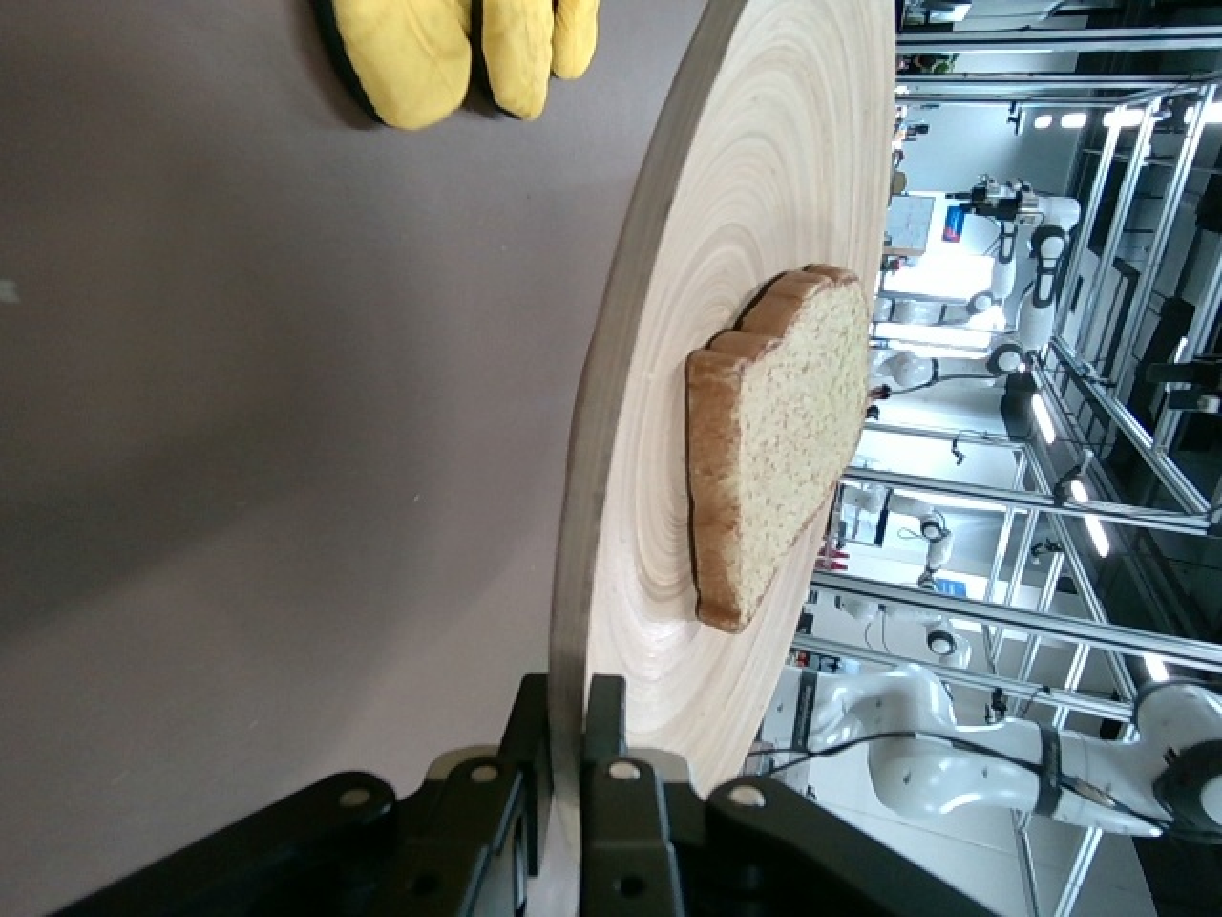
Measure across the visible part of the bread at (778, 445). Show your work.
Real size: about 10.1 cm
Opposite edges: (778, 276), (778, 572)
Size in the image = 572 - 276 = 296 px
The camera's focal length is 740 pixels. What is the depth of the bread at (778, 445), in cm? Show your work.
Distance from the camera = focal length * real size / size in the image = 740 * 10.1 / 296 = 25.2 cm
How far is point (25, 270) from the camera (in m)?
0.19
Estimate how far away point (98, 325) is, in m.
0.21
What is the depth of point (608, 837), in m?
0.10
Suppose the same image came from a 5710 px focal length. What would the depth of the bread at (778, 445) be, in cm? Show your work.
Distance from the camera = focal length * real size / size in the image = 5710 * 10.1 / 296 = 194.8 cm
